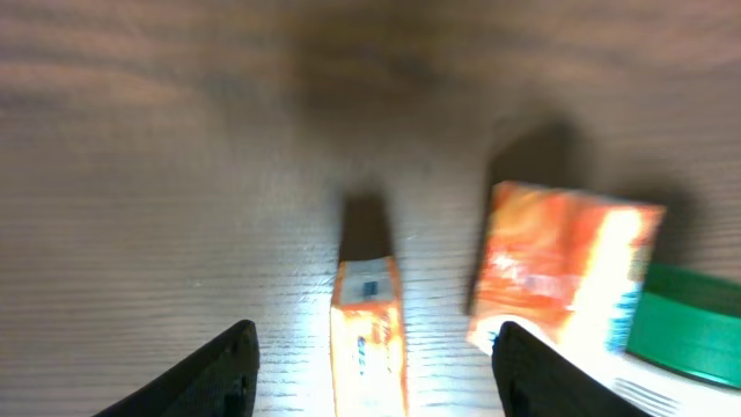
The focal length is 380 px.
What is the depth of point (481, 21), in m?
0.157
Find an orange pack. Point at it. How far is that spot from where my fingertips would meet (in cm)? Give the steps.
Where the fingertips would meet: pixel (369, 342), depth ≈ 9.5 cm
Orange pack: pixel (368, 343), depth ≈ 12.3 cm
Ahead = object depth − fingertip depth = 12.3 − 9.5 = 2.8 cm
Right of the fingertips ≈ -0.1 cm
Down from the fingertips ≈ 1.0 cm
Straight-line distance = √(ahead² + right² + down²) = √(2.8² + (-0.1)² + 1.0²) = 3.0 cm
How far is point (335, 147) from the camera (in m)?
0.163
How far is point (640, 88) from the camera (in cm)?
16.4
